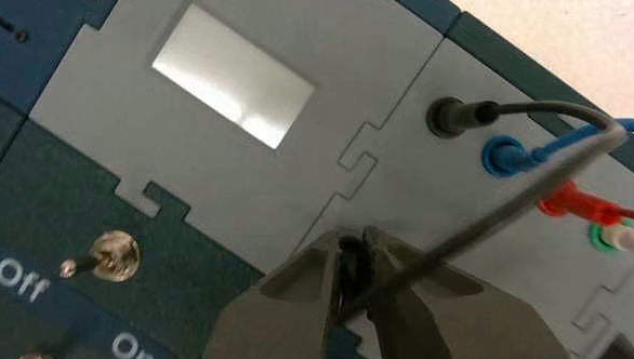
Q1. Can you tell if the black socket @ (443, 117) is more than 7.3 cm away from the camera? Yes or no?
A1. Yes.

Q2. From the camera, how far is the light grey panel @ (475, 213)?
A2. Approx. 16.0 cm.

Q3. Estimate the camera's range to pixel (63, 45).
A3. Approx. 15.3 cm.

Q4. Please report the distance between the lens and pixel (42, 335).
A4. Approx. 16.7 cm.

Q5. the depth at pixel (221, 211)?
A5. Approx. 16.0 cm.

Q6. How far are the light grey panel @ (475, 213) and the black socket @ (443, 117) from each other?
A6. Approx. 3.6 cm.

